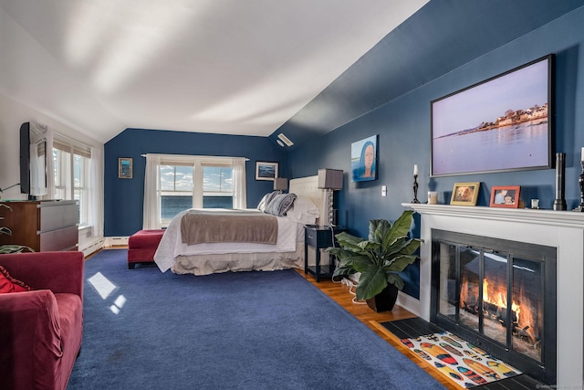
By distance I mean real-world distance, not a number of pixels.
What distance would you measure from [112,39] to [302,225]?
311cm

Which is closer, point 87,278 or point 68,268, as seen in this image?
point 68,268

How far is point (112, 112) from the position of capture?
5066 mm

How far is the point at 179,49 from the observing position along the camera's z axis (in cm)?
280

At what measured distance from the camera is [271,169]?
717cm

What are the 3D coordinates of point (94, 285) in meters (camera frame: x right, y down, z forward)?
(-2.32, 1.06, 3.61)

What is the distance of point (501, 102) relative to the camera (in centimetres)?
207

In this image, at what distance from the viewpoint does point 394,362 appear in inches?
79.1

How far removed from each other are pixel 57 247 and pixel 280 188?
412cm

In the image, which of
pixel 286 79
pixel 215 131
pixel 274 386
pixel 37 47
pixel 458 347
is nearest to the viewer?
pixel 274 386

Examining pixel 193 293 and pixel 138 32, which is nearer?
pixel 138 32

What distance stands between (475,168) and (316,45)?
1664mm

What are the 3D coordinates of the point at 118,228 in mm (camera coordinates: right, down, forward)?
(-3543, 688, 6266)

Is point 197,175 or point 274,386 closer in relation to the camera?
point 274,386

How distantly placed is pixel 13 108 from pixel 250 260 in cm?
319

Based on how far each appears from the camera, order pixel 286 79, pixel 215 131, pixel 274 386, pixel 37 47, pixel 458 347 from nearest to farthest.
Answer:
pixel 274 386
pixel 458 347
pixel 37 47
pixel 286 79
pixel 215 131

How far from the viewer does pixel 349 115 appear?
13.4 ft

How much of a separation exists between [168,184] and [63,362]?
5426mm

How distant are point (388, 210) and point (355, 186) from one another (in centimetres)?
82

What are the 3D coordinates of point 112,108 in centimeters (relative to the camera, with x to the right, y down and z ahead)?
(-280, -136, 480)

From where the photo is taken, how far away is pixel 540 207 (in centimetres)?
182

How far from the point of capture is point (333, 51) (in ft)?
9.34

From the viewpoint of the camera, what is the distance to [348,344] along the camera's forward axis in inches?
88.4
